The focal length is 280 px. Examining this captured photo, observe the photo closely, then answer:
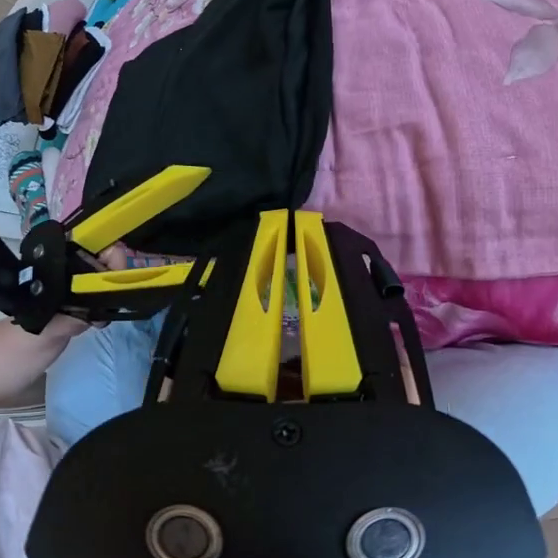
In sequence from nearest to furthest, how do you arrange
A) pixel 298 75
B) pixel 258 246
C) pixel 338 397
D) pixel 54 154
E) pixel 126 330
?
pixel 338 397
pixel 258 246
pixel 298 75
pixel 126 330
pixel 54 154

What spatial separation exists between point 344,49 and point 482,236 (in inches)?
6.30

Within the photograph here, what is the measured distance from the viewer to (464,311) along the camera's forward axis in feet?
0.501

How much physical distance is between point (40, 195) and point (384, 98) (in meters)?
0.950

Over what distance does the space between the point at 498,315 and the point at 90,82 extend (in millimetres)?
984

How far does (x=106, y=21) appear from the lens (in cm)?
68.1

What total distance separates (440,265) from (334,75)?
0.148 metres

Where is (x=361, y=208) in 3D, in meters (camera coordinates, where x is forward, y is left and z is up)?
(0.164, -0.051, 0.042)

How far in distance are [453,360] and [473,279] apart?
6.4 centimetres

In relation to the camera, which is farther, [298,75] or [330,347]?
[298,75]

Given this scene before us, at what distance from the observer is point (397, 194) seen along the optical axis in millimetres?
149

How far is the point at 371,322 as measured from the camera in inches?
2.94

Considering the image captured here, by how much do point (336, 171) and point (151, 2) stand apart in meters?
0.693

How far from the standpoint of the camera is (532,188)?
0.342ft

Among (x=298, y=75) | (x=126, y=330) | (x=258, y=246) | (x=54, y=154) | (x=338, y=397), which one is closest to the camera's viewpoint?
(x=338, y=397)

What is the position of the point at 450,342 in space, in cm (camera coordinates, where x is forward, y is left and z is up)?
(17.6, -11.8, -5.0)

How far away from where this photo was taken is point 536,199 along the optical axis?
10.4 cm

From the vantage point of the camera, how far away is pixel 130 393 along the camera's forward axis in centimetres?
46.4

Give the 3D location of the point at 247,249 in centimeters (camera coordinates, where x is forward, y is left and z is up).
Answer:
(9.6, 1.1, 1.0)

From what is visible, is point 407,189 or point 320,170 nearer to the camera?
point 407,189

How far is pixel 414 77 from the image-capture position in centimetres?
12.8

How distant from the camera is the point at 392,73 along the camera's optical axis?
0.447 feet

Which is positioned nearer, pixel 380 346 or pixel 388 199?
pixel 380 346
